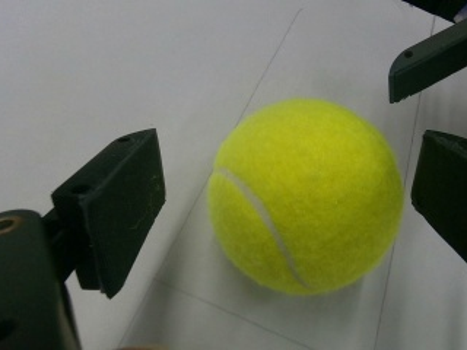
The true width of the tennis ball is 0.06 metres.
